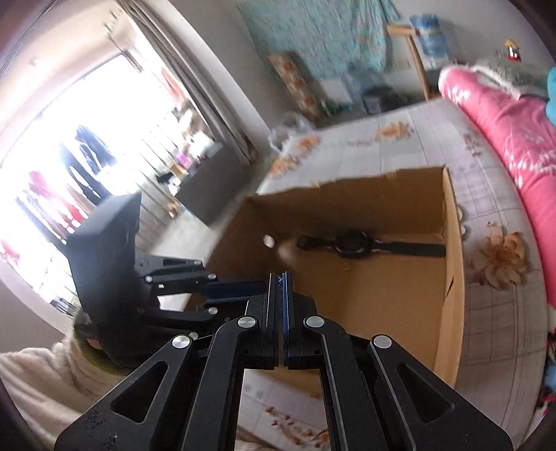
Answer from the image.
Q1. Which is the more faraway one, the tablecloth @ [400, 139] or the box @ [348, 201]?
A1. the tablecloth

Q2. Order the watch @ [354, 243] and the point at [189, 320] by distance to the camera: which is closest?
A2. the point at [189, 320]

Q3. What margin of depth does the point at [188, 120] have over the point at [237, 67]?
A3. around 333 mm

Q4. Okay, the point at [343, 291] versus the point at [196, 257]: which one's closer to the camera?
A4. the point at [343, 291]

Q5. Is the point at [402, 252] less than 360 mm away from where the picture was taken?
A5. yes

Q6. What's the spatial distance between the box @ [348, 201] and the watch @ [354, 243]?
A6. around 62 mm

